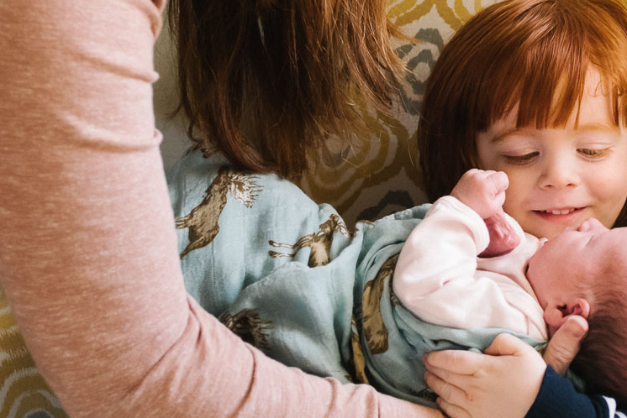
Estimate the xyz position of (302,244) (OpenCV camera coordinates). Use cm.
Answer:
(-1, 3, 98)

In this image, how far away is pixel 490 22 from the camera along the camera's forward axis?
0.98m

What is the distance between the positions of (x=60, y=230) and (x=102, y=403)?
12cm

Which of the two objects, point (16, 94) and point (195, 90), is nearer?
point (16, 94)

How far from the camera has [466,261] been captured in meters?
0.89

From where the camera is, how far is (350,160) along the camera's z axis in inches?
44.6

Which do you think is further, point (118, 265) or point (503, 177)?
point (503, 177)

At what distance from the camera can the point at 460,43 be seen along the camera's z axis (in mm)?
1001

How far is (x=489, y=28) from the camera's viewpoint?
38.5 inches

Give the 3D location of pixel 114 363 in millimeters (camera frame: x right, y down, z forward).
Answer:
(-114, 88, 595)

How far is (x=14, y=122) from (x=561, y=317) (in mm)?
546

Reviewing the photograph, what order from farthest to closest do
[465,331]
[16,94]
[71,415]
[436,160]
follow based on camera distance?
1. [436,160]
2. [465,331]
3. [71,415]
4. [16,94]

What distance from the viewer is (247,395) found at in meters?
0.67

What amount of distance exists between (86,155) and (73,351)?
0.12 m

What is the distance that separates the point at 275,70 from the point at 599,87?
30 cm

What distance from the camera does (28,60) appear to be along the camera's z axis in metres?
0.52

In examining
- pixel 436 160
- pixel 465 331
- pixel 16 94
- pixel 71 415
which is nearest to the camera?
pixel 16 94

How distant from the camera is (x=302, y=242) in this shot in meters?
0.98

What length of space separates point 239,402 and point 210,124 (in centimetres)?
41

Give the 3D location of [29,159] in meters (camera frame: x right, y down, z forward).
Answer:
(-0.15, -0.03, 0.54)

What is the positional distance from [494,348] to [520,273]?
0.12 metres

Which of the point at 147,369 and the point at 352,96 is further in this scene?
the point at 352,96

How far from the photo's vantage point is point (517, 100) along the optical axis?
947 millimetres
